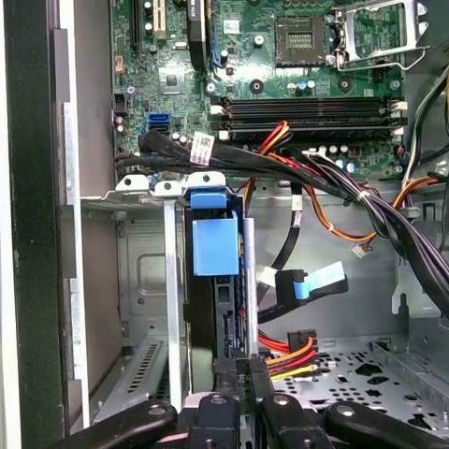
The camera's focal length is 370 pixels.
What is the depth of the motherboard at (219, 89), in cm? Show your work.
Real span ≈ 24.3 cm
Edges: (113, 89), (401, 89)
Span in pixels = 401 − 113 = 288 px
Depth = focal length × real span ÷ span in pixels = 370 × 24.3 ÷ 288 = 31.2 cm
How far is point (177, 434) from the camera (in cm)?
9.9
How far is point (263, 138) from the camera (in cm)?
29.7
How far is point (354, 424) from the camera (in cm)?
9.6
